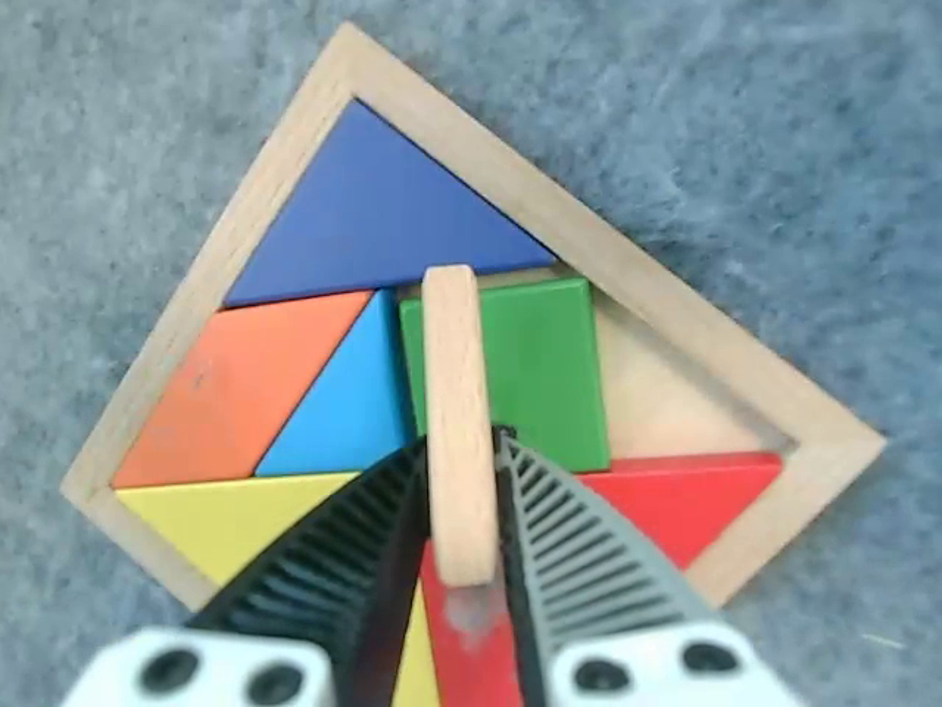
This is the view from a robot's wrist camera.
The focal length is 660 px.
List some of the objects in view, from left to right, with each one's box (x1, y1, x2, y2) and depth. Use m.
1. wooden puzzle tray: [62, 24, 885, 707]; 0.133 m
2. yellow triangle block: [116, 473, 440, 707]; 0.143 m
3. blue triangle block: [256, 290, 414, 476]; 0.131 m
4. green square block: [400, 278, 609, 471]; 0.121 m
5. red triangle block: [421, 452, 782, 707]; 0.120 m

